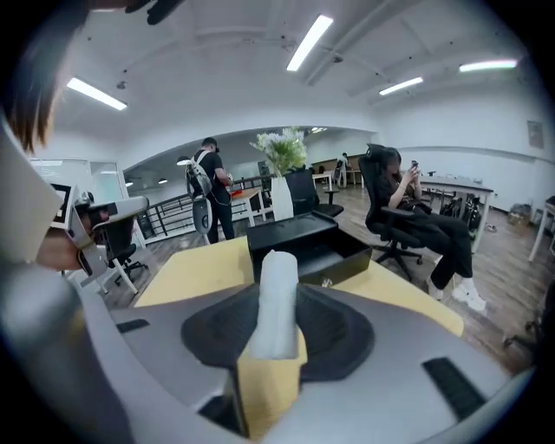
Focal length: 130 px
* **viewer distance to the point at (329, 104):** 9.0 ft
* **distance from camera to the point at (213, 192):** 4.8 ft
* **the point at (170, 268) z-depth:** 1.2 ft
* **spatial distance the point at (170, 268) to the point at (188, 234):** 10.1 ft
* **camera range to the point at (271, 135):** 1.2 ft
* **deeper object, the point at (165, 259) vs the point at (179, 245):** The point at (179, 245)
